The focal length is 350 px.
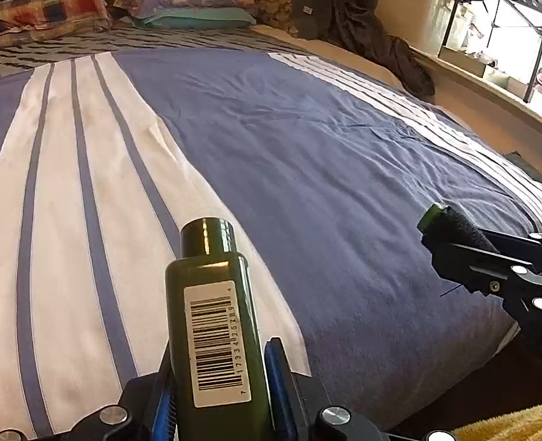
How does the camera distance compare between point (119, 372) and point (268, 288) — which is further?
point (268, 288)

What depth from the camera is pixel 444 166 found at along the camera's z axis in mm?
477

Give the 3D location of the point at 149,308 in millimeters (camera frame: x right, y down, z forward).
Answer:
(-67, 48, 184)

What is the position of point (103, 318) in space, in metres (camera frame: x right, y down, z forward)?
(-0.091, 0.053, 0.173)

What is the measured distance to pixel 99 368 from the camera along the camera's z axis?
0.15m

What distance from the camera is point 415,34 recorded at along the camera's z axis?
3.957 feet

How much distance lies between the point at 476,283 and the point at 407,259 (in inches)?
4.69

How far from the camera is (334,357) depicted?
0.20 m

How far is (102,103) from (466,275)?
489mm

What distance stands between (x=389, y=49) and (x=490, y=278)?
4.283 feet

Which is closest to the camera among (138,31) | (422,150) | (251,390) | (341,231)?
(251,390)

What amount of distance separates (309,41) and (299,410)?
1.61 metres

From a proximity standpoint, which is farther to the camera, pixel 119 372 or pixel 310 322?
pixel 310 322

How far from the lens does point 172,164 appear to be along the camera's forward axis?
12.65 inches

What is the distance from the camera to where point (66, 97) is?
1.569 feet

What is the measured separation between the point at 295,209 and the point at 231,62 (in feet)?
2.00

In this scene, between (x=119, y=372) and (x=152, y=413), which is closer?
(x=152, y=413)

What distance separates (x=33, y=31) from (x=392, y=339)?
1.59 meters

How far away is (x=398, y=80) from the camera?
1171 mm

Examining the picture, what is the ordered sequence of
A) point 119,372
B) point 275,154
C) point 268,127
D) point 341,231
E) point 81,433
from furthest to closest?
point 268,127 → point 275,154 → point 341,231 → point 119,372 → point 81,433

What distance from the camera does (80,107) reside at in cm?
43.7

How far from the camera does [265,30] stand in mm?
1527

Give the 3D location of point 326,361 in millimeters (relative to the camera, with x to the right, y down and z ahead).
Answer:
(36, 84, 202)
